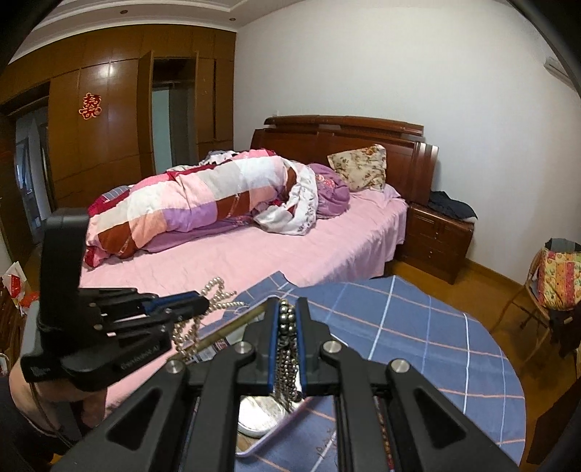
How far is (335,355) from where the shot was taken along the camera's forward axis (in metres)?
0.070

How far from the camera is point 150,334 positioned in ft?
0.401

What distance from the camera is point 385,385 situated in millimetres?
59

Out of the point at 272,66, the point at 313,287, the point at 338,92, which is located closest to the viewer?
the point at 313,287

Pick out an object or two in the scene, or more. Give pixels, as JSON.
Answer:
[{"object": "grey-brown bead necklace", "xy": [285, 349]}]

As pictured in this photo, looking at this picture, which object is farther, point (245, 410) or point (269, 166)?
point (269, 166)

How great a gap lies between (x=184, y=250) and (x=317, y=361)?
33.58 inches

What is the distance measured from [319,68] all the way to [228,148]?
1.771 m

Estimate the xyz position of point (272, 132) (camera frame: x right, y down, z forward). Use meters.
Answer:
(-0.125, -1.312, 2.282)

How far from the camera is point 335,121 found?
1761 mm

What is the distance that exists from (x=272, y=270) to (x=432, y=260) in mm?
1288

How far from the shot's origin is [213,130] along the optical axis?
2.646m

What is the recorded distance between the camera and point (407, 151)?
1.390 meters

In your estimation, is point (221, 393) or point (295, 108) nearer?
point (221, 393)

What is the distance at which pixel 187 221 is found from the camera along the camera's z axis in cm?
84.1

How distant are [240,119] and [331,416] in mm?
3312

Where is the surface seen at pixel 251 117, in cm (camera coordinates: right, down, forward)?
(-42.9, -174.3, 259.5)

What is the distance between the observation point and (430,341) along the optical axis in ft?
0.966
